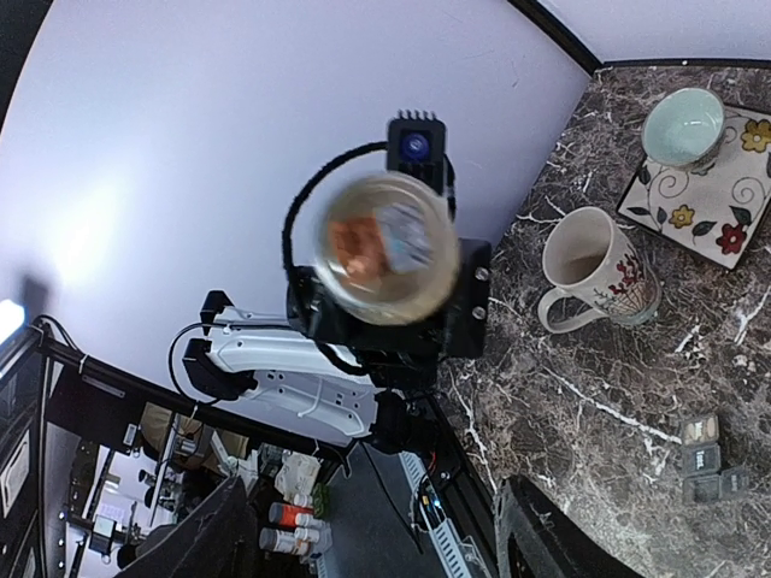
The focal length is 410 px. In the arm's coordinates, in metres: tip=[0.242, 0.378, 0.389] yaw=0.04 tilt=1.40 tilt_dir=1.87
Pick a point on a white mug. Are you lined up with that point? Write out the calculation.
White mug: pixel (595, 247)
Where the gripper would land if it went straight down: (725, 519)
Gap right in the picture ~ 0.015 m (as if seen from straight overhead; perspective puts the point's pixel left of the landing spot)
Gap up in the picture ~ 0.299 m
Picture right, in the arm's axes = (cos(yaw), sin(yaw)) = (cos(0.04), sin(0.04)) = (0.999, 0.040)
Picture up, in the arm's axes = (-sin(yaw), cos(yaw)) = (-0.040, 0.999)
Move = gap right * picture right + gap up * picture up = 0.015 * (0.999, 0.040) + 0.299 * (-0.040, 0.999) = (0.003, 0.299) m
New position = tip + move = (0.242, 0.378) + (0.003, 0.299) = (0.245, 0.677) m
Distance to move = sqrt(0.003**2 + 0.299**2) = 0.299 m
Lined up (within 0.02 m)? 0.299 >= 0.02, so no
